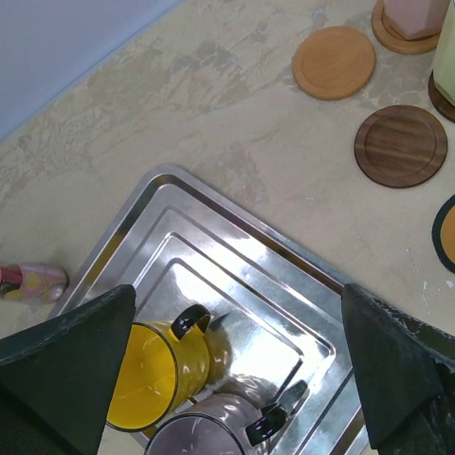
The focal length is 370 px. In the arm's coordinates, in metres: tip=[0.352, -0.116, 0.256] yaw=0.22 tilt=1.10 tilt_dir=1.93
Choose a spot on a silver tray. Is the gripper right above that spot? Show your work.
Silver tray: at (178, 242)
Going straight down, the gripper lands at: (310, 311)
Offset right in the image ≈ -0.144 m
Offset up in the image ≈ 0.078 m
Image right, in the arm's axes = (cos(yaw), sin(yaw)) = (cos(0.22), sin(0.22)) = (0.976, 0.218)
Image up, in the arm's axes = (-sin(yaw), cos(yaw)) = (-0.218, 0.976)
Move = offset right × image right + offset up × image up = -0.144 × (0.976, 0.218) + 0.078 × (-0.218, 0.976) = (-0.158, 0.045) m
Goal = tip + move = (0.352, -0.116) + (-0.158, 0.045) = (0.194, -0.071) m
Distance to move = √((-0.158)² + 0.045²) = 0.164 m
Lined up (within 0.02 m)? 0.164 ≥ 0.02, so no
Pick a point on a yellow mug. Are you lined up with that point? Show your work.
Yellow mug: at (144, 400)
Going straight down, the gripper lands at: (310, 311)
Offset right in the image ≈ -0.158 m
Offset up in the image ≈ -0.084 m
Image right, in the arm's axes = (cos(yaw), sin(yaw)) = (cos(0.22), sin(0.22)) = (0.976, 0.218)
Image up, in the arm's axes = (-sin(yaw), cos(yaw)) = (-0.218, 0.976)
Move = offset right × image right + offset up × image up = -0.158 × (0.976, 0.218) + (-0.084) × (-0.218, 0.976) = (-0.136, -0.116) m
Goal = tip + move = (0.352, -0.116) + (-0.136, -0.116) = (0.216, -0.232) m
Distance to move = √((-0.136)² + (-0.116)²) = 0.179 m
Lined up (within 0.02 m)? 0.179 ≥ 0.02, so no
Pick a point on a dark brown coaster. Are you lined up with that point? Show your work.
Dark brown coaster: at (401, 141)
Going straight down, the gripper lands at: (310, 311)
Offset right in the image ≈ 0.100 m
Offset up in the image ≈ 0.168 m
Image right, in the arm's axes = (cos(yaw), sin(yaw)) = (cos(0.22), sin(0.22)) = (0.976, 0.218)
Image up, in the arm's axes = (-sin(yaw), cos(yaw)) = (-0.218, 0.976)
Move = offset right × image right + offset up × image up = 0.100 × (0.976, 0.218) + 0.168 × (-0.218, 0.976) = (0.061, 0.186) m
Goal = tip + move = (0.352, -0.116) + (0.061, 0.186) = (0.413, 0.070) m
Distance to move = √(0.061² + 0.186²) = 0.196 m
Lined up (within 0.02 m)? 0.196 ≥ 0.02, so no
